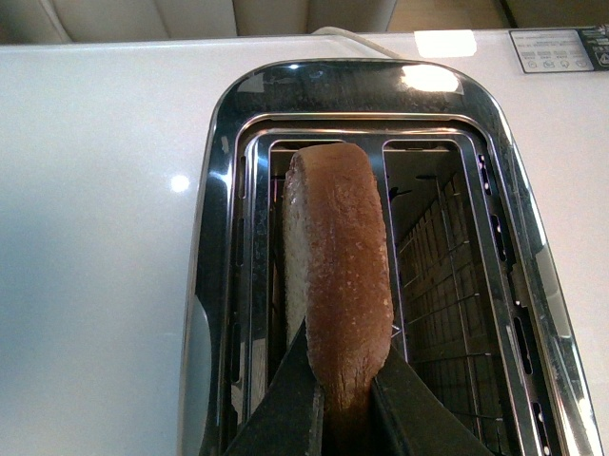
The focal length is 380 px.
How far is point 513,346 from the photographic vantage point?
5.80 inches

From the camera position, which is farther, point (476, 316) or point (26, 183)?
point (26, 183)

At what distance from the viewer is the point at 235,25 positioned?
656 mm

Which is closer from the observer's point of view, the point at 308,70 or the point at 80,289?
the point at 308,70

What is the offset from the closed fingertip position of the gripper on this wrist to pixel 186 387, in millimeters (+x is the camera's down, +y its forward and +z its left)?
(34, 36, 51)

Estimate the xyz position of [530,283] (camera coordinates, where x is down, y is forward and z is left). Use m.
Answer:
(0.021, 0.154, -0.093)

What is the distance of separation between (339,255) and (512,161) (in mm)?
143

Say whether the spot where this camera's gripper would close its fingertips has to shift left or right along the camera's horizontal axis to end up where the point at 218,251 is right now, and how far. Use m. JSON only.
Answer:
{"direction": "left", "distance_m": 0.043}

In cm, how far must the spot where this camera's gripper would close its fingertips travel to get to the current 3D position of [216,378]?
6.1

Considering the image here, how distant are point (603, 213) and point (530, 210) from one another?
308 millimetres

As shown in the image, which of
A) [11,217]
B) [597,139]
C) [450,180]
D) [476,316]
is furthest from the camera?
[597,139]

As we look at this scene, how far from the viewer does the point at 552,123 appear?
433 mm

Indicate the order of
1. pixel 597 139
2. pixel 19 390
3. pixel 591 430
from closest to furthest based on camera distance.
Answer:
1. pixel 591 430
2. pixel 19 390
3. pixel 597 139

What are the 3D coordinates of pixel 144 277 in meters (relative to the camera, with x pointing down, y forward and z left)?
(0.043, 0.351, 0.149)

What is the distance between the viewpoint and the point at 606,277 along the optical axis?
36.2cm

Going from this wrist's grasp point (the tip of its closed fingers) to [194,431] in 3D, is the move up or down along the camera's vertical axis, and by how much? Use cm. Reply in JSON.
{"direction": "down", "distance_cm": 4.7}

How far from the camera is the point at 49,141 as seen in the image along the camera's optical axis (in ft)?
1.328

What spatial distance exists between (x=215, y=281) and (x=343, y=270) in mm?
89

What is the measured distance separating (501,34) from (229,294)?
0.520 meters

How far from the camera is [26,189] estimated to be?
38.1cm

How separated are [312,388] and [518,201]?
0.476 ft

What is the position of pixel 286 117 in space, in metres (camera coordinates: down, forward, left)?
(-0.056, 0.183, 0.008)

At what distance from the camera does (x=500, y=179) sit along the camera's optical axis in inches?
6.87

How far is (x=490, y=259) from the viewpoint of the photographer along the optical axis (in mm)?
161

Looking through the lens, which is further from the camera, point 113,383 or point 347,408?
point 113,383

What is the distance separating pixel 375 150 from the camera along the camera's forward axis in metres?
0.178

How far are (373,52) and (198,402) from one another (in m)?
0.445
